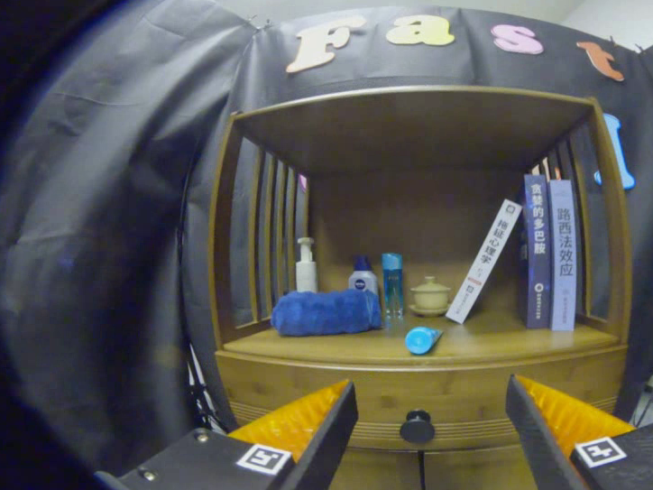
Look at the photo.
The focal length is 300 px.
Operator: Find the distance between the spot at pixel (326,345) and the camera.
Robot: 0.385 m
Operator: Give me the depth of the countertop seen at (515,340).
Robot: 0.303 m
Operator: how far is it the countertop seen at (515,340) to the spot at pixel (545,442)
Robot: 0.308 m
